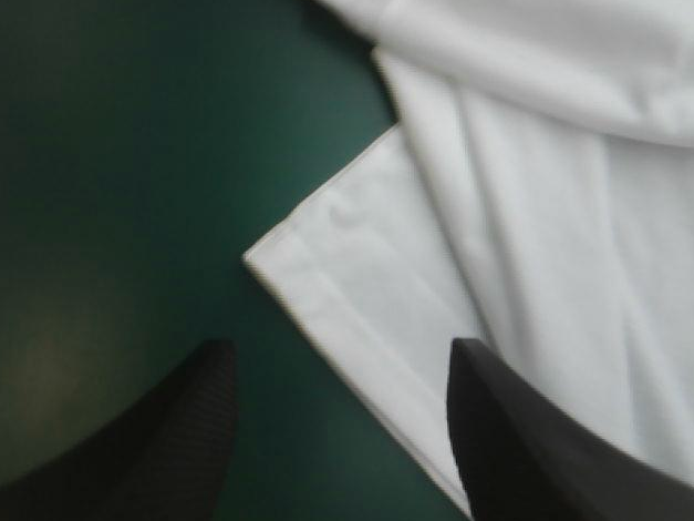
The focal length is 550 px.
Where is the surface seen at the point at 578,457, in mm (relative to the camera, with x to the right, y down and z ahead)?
(31, 26, 75)

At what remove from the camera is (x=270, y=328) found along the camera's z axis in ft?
0.724

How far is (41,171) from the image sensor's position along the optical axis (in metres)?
0.219

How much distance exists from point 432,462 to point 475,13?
0.636ft

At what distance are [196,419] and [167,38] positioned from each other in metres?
0.191

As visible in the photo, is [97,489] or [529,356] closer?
[97,489]

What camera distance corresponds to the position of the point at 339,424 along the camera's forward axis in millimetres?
220

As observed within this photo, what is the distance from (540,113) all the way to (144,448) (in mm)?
220

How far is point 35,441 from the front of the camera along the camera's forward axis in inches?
8.20

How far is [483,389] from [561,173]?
0.561ft

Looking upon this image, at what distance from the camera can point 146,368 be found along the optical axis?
0.704ft

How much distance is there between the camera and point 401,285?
22.8 cm

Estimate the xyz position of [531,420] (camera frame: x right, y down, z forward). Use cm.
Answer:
(2.8, 2.4, 8.5)

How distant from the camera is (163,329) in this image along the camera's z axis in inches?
8.53

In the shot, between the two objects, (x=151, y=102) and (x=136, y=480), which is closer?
(x=136, y=480)

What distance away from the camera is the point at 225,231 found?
0.732ft

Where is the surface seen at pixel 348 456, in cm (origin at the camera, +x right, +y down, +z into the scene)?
(0.0, 7.6, 21.9)

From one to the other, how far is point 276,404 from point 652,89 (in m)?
0.215

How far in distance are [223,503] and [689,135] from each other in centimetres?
25.1

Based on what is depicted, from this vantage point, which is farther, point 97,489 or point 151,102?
point 151,102

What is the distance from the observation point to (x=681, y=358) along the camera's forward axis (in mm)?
237
